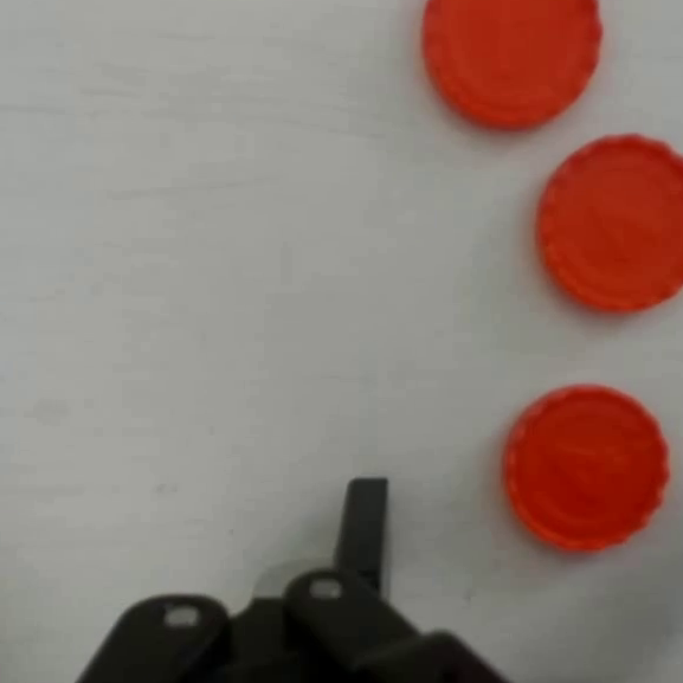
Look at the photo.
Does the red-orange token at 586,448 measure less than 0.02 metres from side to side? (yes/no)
No.
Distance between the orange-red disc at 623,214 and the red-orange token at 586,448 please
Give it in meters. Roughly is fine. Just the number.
0.04
